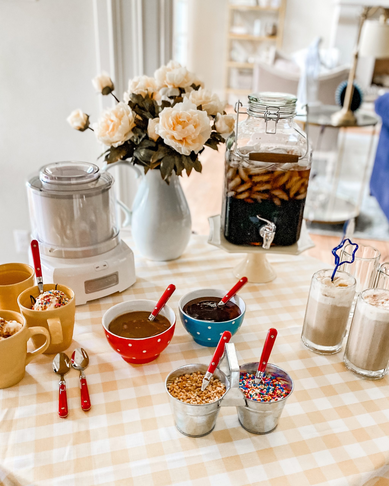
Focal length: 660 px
1. Depth reading at the white ceramic pitcher vase?
a) 147 centimetres
b) 280 centimetres
c) 77 centimetres
d) 536 centimetres
a) 147 centimetres
2. I need to know which of the white cake stand and the galvanized metal double bucket is farther from the camera.
a) the white cake stand
b) the galvanized metal double bucket
a) the white cake stand
3. Which is the bigger of the two objects in reality, the white cake stand or the glass tumbler at pixel [328, 311]?
a) the glass tumbler
b) the white cake stand
b) the white cake stand
4. Length of the galvanized metal double bucket (longest side)?
a) 19 centimetres
b) 33 centimetres
a) 19 centimetres
5. Can I get the width of the glass tumbler at pixel [328, 311]?
a) 17 centimetres
b) 8 centimetres
c) 4 centimetres
d) 36 centimetres
b) 8 centimetres
6. Would a ruler show the white ceramic pitcher vase as wider than 27 centimetres?
a) No
b) Yes
a) No
7. Width of the red polka dot bowl at pixel [139, 344] please.
a) 12 centimetres
b) 6 centimetres
a) 12 centimetres
